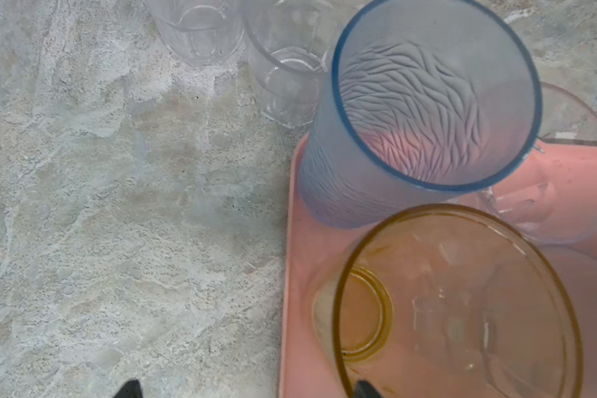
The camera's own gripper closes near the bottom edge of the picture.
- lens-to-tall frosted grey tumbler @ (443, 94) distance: 18.4 cm
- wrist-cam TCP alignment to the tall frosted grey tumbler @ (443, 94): right: 9.7 cm and up: 4.2 cm
